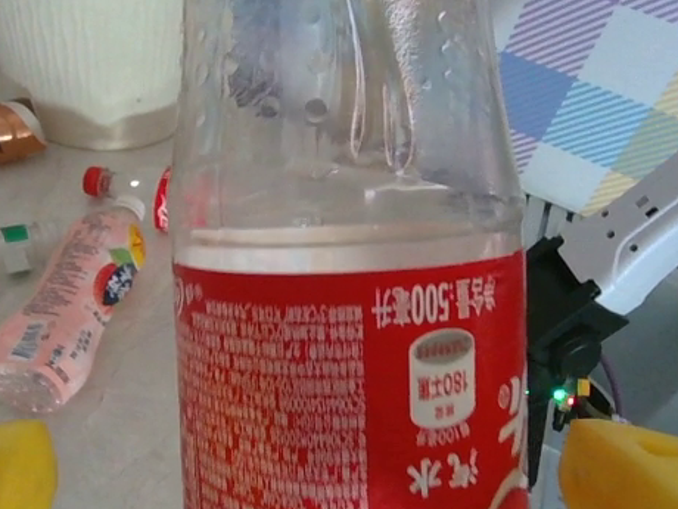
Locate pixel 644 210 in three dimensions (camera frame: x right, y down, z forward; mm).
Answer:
(210, -31, 409)

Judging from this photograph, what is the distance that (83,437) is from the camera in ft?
1.35

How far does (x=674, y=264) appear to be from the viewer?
41.4cm

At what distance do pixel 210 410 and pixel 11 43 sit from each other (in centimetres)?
60.4

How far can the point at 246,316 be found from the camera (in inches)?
3.10

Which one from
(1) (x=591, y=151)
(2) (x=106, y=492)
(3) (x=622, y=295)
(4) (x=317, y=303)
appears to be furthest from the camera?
(1) (x=591, y=151)

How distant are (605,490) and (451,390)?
0.090 feet

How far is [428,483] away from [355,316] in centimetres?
2.5

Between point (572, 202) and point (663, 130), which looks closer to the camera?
point (663, 130)

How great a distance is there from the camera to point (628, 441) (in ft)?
0.27

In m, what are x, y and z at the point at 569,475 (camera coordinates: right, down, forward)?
(0.037, 0.035, 0.095)

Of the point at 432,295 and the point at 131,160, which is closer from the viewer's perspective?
the point at 432,295

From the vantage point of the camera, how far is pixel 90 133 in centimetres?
61.1

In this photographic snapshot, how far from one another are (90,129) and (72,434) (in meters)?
0.34

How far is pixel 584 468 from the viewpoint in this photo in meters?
0.09

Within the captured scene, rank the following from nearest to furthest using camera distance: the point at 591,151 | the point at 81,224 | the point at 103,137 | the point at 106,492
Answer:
the point at 106,492
the point at 81,224
the point at 103,137
the point at 591,151

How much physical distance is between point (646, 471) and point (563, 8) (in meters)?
0.66

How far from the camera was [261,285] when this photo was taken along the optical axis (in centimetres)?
7.8

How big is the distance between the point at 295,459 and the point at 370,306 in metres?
0.02

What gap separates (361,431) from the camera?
0.08 m

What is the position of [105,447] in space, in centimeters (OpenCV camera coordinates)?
(-16.8, 13.9, 41.0)

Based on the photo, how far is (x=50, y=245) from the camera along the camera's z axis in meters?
0.49

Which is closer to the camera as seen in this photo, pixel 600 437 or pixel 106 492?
pixel 600 437
